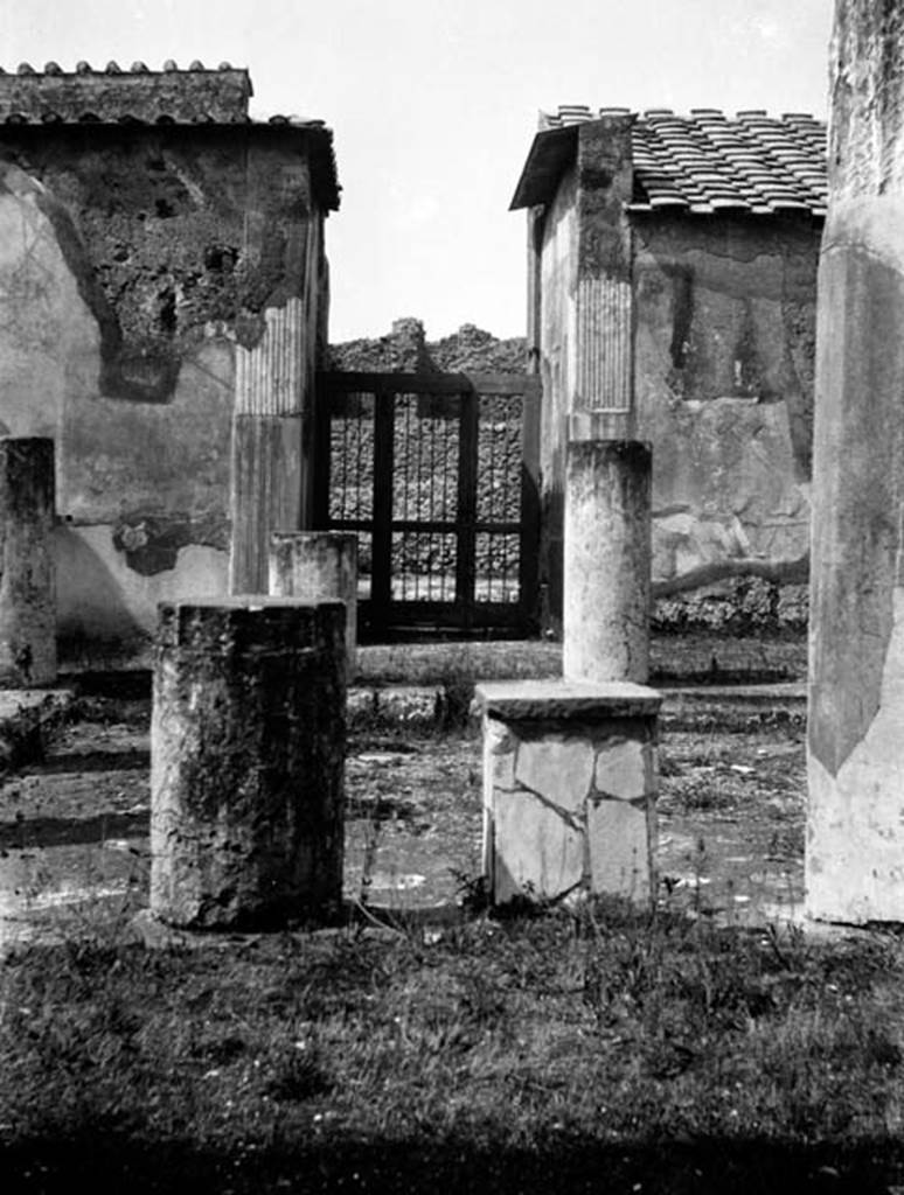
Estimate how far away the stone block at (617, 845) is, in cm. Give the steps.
Edge pixels: (621, 801), (621, 899)
Real size ~ 30.3 cm
Size in the image = 899 - 801 = 98 px
Focal length ~ 1490 px
Distance from the camera = focal length * real size / size in the image = 1490 * 30.3 / 98 = 460.7 cm
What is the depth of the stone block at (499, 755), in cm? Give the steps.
Edge pixels: (489, 718), (489, 791)
Real size ~ 22.5 cm
Size in the image = 791 - 718 = 73 px
Distance from the camera = focal length * real size / size in the image = 1490 * 22.5 / 73 = 459.2 cm
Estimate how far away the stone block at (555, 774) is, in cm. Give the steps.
Edge pixels: (514, 774), (593, 774)
Real size ~ 24.0 cm
Size in the image = 593 - 514 = 79 px
Distance from the camera = focal length * real size / size in the image = 1490 * 24.0 / 79 = 452.7 cm
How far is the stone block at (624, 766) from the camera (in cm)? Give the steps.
Edge pixels: (629, 739), (629, 801)
Real size ~ 19.0 cm
Size in the image = 801 - 739 = 62 px
Distance from the camera = focal length * real size / size in the image = 1490 * 19.0 / 62 = 456.6 cm
